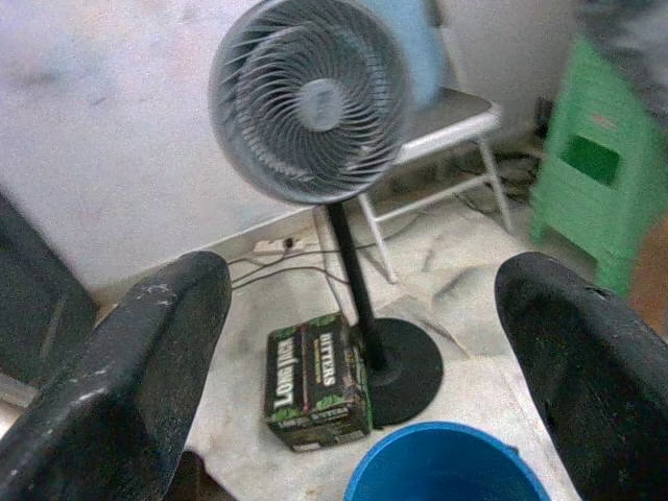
Of point (286,74) and point (558,235), the lower depth value goes to point (286,74).
Of point (546,191) and point (296,382), the one sitting further away is point (546,191).
From the viewpoint of this photo, point (93,21) is 101.4 cm away.
Point (173,368) is at a depth of 7.0 cm.
